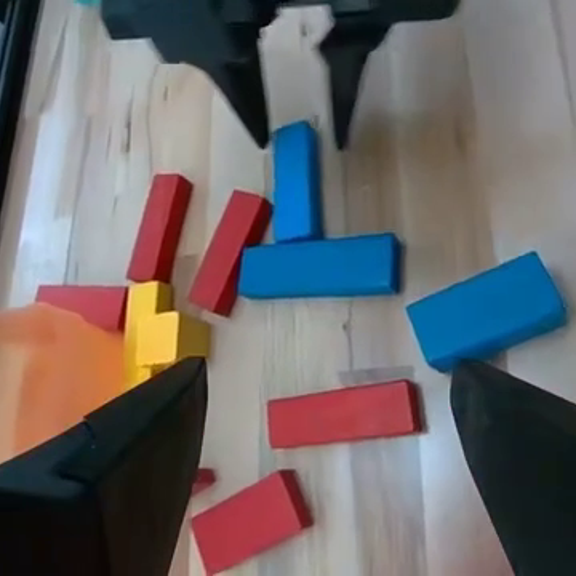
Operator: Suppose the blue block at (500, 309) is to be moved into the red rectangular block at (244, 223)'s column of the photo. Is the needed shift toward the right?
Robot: no
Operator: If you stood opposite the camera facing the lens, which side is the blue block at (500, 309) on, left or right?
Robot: left
